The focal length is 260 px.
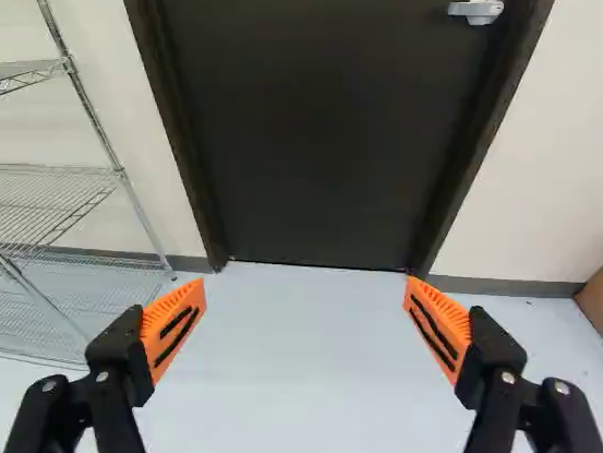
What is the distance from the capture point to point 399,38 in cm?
69.5

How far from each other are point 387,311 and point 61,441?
1160 millimetres

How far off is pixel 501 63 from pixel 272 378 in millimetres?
1174

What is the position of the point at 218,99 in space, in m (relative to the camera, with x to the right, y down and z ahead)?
(-0.274, -0.419, 0.858)

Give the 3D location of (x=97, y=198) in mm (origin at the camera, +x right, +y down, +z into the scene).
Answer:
(-861, -120, 1091)

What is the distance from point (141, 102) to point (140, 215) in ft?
1.481

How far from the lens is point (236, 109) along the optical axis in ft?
2.858

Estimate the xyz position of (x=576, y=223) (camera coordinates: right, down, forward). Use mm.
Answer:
(1041, -12, 968)

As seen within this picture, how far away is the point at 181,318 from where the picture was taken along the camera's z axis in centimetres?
15.4

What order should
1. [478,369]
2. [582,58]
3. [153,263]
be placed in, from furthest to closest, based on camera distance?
[153,263] > [582,58] > [478,369]

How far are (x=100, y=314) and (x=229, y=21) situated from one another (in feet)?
4.009

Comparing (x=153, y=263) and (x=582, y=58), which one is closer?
(x=582, y=58)

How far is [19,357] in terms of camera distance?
3.034 ft

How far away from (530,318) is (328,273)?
881 millimetres

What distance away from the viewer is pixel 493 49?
27.07 inches

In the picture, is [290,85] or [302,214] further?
[302,214]

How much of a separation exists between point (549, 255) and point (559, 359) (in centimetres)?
40.3

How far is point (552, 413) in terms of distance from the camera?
9.4cm

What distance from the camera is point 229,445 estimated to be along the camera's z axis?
76.2 cm

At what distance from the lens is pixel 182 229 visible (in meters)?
1.190

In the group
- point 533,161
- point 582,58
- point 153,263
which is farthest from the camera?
point 153,263

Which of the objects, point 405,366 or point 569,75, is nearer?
point 569,75

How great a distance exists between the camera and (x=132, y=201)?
1038mm
